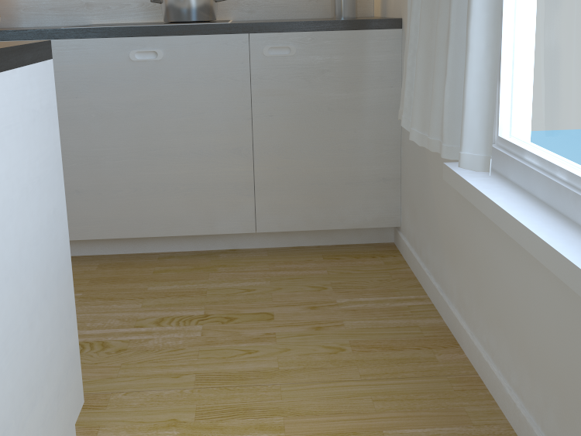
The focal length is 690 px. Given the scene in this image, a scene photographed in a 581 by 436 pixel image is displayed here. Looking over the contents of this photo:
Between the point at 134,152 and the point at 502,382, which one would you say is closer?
the point at 502,382

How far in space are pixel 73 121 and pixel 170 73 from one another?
0.43 m

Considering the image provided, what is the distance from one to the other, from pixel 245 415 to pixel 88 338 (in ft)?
2.21

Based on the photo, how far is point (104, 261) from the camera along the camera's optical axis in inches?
112

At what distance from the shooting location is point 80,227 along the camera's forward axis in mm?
2781

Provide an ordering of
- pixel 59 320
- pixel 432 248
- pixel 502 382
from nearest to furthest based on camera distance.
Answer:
pixel 59 320, pixel 502 382, pixel 432 248

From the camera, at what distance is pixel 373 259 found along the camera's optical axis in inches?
110

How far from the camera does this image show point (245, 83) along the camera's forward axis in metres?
2.65

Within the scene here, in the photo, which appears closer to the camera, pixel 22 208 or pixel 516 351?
pixel 22 208

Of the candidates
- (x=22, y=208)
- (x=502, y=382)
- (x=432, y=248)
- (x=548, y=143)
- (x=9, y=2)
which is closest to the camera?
(x=22, y=208)

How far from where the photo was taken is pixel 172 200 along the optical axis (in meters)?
2.77

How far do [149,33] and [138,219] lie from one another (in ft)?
2.46

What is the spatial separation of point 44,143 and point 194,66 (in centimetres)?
133

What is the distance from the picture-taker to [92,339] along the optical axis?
219cm

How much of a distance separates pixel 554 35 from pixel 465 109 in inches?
10.1

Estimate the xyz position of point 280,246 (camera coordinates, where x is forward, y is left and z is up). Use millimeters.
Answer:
(2958, 45, -120)

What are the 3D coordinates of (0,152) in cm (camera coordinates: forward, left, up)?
(112, 48, 11)

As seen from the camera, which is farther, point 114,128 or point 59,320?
point 114,128

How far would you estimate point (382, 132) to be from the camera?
2.75m

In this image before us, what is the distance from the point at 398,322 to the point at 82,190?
1349 millimetres

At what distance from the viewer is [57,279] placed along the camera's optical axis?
1455 millimetres

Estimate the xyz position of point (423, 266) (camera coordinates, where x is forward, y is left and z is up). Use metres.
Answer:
(2.51, -0.48, -0.17)

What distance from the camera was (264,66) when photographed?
2638 mm
